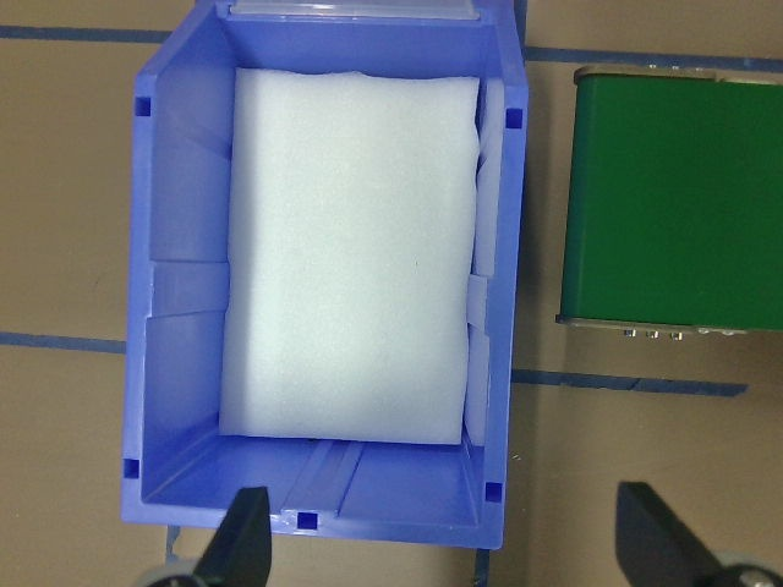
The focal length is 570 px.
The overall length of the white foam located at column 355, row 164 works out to 9.7 inches.
